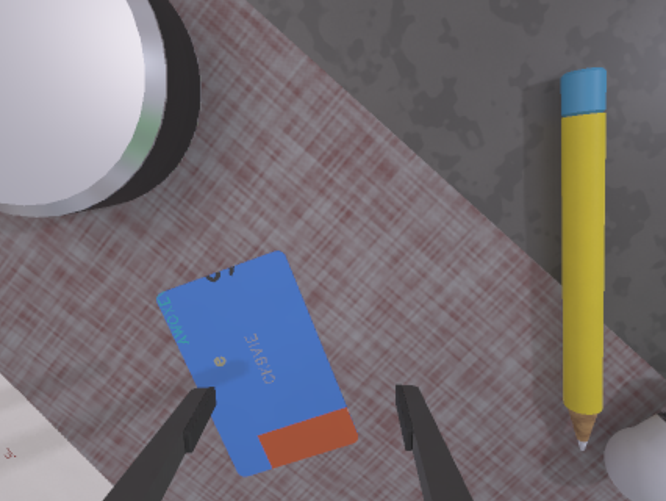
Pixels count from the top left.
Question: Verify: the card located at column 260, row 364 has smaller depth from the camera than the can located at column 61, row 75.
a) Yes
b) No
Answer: b) No

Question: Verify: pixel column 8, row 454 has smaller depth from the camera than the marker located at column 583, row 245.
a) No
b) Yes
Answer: a) No

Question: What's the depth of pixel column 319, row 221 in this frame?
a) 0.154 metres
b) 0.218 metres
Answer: a) 0.154 metres

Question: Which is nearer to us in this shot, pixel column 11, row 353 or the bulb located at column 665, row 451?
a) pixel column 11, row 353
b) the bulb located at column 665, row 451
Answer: b) the bulb located at column 665, row 451

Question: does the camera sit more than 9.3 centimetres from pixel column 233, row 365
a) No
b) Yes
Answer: b) Yes

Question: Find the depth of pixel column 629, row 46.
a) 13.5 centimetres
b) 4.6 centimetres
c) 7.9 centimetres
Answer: a) 13.5 centimetres

